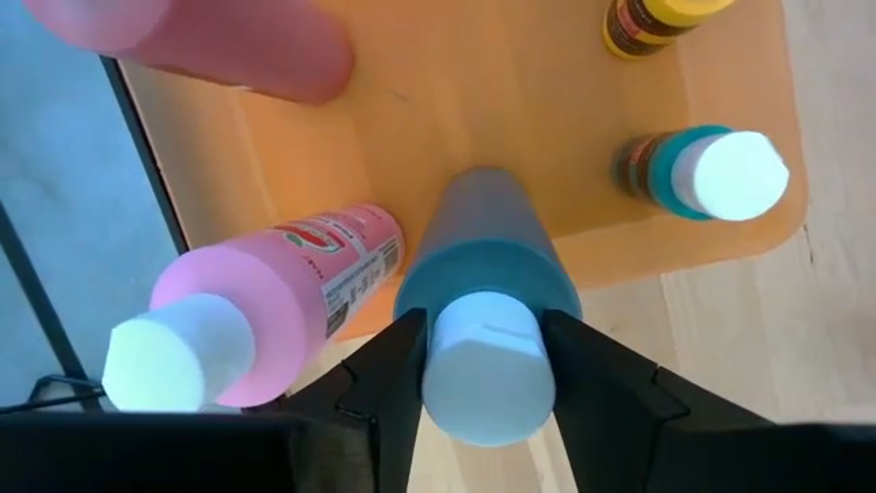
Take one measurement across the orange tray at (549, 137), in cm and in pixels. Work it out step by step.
True size: about 33.0 cm
Edges: (190, 199), (789, 75)
Size in the image = sqrt((789 - 190)^2 + (199 - 75)^2) = 612 px
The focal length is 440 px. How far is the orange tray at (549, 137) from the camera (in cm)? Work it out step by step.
Distance = focal length * true size / size in the image = 440 * 33.0 / 612 = 23.7 cm
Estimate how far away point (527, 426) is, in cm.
8.7
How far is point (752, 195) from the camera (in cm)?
13.3
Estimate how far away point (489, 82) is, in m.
0.232
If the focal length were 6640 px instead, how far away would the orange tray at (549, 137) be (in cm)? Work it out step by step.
Distance = focal length * true size / size in the image = 6640 * 33.0 / 612 = 358.0 cm
